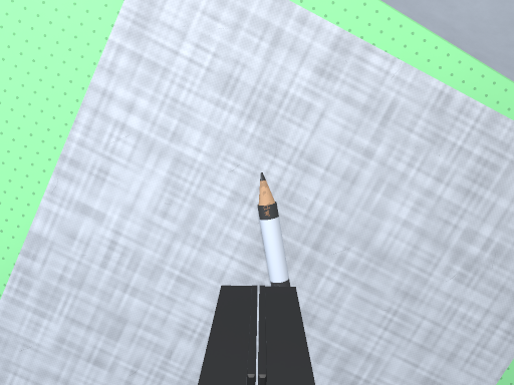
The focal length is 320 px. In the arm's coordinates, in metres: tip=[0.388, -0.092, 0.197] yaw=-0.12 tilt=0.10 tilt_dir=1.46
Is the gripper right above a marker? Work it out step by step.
Marker: at (272, 237)
Where the gripper would land: (259, 225)
Error right in the picture ≈ 0.009 m
Error up in the picture ≈ -0.004 m
Picture right, in the arm's axes = (cos(yaw), sin(yaw)) = (cos(-0.12), sin(-0.12)) = (0.993, -0.120)
Picture up, in the arm's axes = (-sin(yaw), cos(yaw)) = (0.120, 0.993)
Move = error right * picture right + error up * picture up = 0.009 * (0.993, -0.120) + (-0.004) * (0.120, 0.993) = (0.008, -0.005) m
New position = tip + move = (0.388, -0.092) + (0.008, -0.005) = (0.396, -0.097) m
Distance to move = sqrt(0.008^2 + (-0.005)^2) = 0.009 m
Lined up (within 0.02 m)? 0.009 < 0.02, so yes
